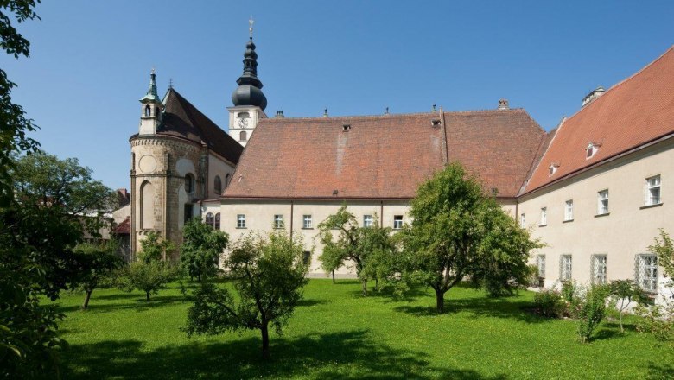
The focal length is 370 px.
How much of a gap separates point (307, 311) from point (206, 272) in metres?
7.38

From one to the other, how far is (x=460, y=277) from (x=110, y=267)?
482 inches

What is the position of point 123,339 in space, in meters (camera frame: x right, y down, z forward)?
(-6.60, 4.63, 11.55)

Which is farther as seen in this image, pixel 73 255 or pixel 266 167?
pixel 266 167

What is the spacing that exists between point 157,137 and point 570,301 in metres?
31.7

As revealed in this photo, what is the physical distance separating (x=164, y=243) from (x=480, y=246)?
2579 cm

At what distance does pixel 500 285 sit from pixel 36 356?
14.4 metres

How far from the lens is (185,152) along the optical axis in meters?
33.7

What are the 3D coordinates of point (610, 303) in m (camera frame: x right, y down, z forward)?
(8.89, 3.69, 12.16)

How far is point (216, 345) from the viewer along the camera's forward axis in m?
11.0

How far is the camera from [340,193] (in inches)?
1152

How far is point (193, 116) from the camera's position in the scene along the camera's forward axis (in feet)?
126

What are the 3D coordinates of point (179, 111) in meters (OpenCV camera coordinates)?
(-15.04, -7.46, 35.72)

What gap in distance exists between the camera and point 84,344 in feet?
36.4

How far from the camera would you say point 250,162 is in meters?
31.7

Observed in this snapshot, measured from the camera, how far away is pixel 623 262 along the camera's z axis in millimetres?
14648

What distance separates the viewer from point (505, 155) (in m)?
28.8

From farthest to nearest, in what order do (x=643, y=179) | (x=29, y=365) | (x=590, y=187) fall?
(x=590, y=187) → (x=643, y=179) → (x=29, y=365)

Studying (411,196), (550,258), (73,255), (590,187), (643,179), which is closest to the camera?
(73,255)

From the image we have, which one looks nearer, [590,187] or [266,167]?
[590,187]

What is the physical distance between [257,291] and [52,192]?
3842cm

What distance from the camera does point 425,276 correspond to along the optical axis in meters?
14.2

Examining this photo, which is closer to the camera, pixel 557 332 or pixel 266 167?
pixel 557 332
